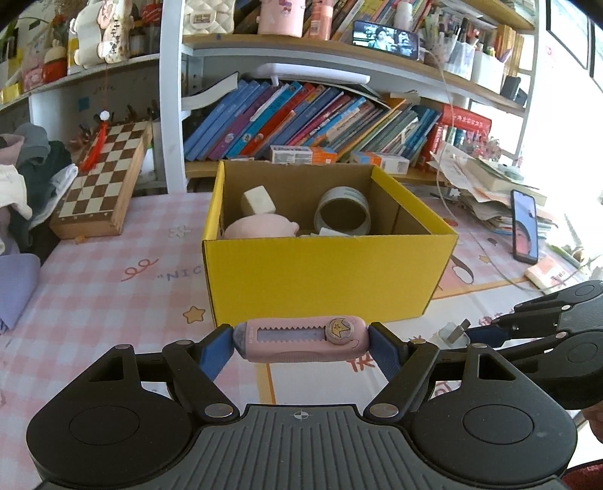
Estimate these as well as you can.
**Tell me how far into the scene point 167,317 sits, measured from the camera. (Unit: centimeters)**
~28.0 centimeters.

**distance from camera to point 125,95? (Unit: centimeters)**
~59.6 centimeters.

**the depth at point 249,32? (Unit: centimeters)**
~42.6 centimeters.

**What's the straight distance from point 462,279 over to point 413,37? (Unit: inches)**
~20.5 inches.

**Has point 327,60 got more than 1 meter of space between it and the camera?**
Nope.

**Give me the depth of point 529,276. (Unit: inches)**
~15.7 inches.

